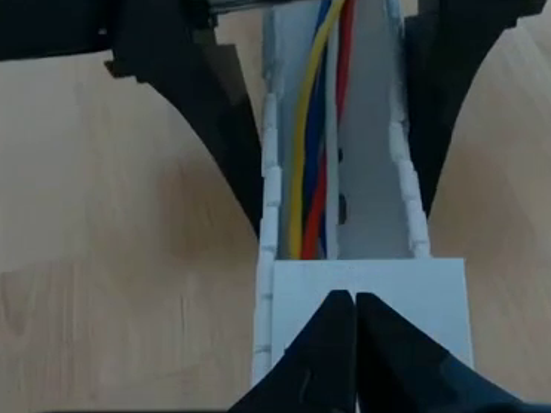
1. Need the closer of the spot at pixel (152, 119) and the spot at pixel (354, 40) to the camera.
In this photo, of the spot at pixel (152, 119) and the spot at pixel (354, 40), the one closer to the camera is the spot at pixel (354, 40).
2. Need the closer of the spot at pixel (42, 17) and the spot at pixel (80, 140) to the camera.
In this photo, of the spot at pixel (42, 17) and the spot at pixel (80, 140), the one closer to the camera is the spot at pixel (42, 17).
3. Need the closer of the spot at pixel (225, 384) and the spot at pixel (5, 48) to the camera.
In this photo, of the spot at pixel (225, 384) and the spot at pixel (5, 48), the one closer to the camera is the spot at pixel (5, 48).
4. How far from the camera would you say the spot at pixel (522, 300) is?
The estimated depth of the spot at pixel (522, 300) from the camera is 16.8 cm.
